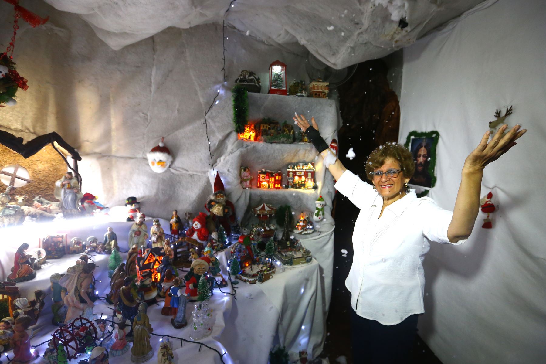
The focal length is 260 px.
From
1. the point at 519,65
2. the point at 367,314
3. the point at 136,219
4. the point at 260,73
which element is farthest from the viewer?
the point at 260,73

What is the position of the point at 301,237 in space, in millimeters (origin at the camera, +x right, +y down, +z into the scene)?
(371, 725, 3367)

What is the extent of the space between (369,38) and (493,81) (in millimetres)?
1242

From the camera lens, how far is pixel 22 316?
1.43m

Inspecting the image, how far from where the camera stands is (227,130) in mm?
3408

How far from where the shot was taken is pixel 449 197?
261cm

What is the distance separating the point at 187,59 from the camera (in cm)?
336

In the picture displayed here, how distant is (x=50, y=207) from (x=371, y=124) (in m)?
4.06

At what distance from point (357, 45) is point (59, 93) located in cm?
329

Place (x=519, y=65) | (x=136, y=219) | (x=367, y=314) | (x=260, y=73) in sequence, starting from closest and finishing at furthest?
(x=367, y=314) < (x=519, y=65) < (x=136, y=219) < (x=260, y=73)

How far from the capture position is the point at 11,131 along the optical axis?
8.09ft

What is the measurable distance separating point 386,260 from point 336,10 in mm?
2373

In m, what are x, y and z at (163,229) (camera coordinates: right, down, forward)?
(-1.28, 0.55, 3.00)

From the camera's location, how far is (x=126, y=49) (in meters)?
3.08

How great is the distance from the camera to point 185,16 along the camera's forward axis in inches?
105

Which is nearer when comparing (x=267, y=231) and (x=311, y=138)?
(x=311, y=138)

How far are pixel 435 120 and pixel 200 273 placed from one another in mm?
2870

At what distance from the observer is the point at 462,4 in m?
2.29

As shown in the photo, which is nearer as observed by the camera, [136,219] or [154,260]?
[154,260]

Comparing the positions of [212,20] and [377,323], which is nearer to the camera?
[377,323]

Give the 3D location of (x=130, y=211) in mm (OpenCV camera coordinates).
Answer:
(-1609, 334, 2924)

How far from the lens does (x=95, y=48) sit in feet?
9.60

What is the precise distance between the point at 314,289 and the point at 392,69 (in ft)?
10.6
